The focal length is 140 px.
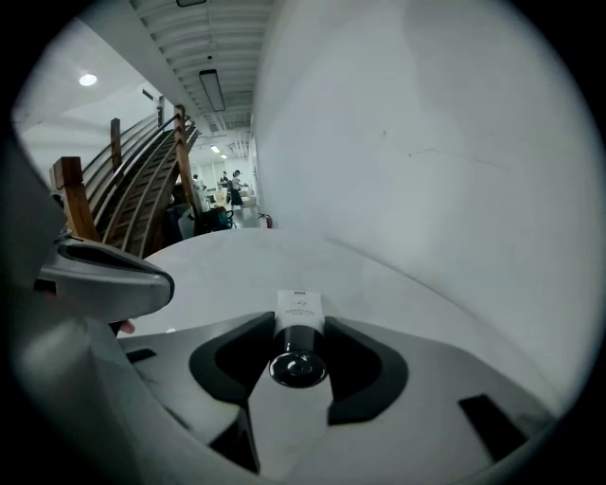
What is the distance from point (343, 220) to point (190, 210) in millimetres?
1956

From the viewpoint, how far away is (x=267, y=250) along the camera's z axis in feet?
0.93

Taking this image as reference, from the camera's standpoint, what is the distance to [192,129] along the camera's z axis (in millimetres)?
1773

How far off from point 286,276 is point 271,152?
1050 millimetres

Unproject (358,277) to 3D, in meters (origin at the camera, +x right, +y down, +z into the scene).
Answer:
(0.083, 0.051, 0.197)

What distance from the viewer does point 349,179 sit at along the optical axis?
0.30 metres

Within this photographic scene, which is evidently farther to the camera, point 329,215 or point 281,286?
point 329,215

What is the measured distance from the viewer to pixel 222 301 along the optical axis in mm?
170

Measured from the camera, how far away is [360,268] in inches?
8.47

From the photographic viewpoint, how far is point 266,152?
1.09 metres

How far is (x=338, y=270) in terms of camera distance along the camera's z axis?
0.22 metres

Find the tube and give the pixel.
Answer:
[298,307]

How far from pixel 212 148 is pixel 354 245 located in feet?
10.50

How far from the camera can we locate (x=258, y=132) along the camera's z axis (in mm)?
1252

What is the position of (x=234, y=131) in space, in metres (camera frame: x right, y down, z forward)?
(-1.254, -2.058, 2.088)

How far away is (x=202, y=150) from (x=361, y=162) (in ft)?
10.70

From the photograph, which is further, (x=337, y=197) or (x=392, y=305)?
(x=337, y=197)

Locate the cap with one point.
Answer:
(298,368)

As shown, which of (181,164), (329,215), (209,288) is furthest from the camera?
(181,164)
